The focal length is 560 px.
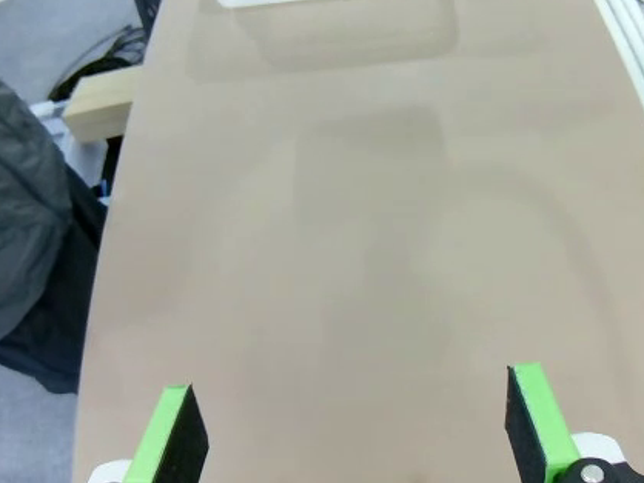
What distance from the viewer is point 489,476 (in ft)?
1.333

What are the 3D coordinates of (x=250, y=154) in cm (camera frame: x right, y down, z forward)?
(-7.6, -9.2, 58.8)

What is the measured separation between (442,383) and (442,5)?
0.470 m

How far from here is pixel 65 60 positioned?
2213mm

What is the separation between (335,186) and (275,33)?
0.252 metres

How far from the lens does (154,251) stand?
21.74 inches

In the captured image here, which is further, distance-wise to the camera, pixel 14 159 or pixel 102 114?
pixel 102 114

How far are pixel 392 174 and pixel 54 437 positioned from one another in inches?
54.39

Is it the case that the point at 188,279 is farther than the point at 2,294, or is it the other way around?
the point at 2,294

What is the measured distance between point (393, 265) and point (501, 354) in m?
0.126

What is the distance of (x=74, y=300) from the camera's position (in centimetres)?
75.2

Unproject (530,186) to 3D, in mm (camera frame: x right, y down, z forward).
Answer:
(203, -53, 520)

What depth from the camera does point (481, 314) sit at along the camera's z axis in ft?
1.544

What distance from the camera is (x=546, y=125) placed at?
0.550 m

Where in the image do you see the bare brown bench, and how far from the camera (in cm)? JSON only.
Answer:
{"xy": [376, 256], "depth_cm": 51.2}

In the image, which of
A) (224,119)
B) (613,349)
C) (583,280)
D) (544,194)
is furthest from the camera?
(224,119)

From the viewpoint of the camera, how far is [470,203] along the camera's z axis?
0.521m

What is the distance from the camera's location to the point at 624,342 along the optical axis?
43.5 centimetres
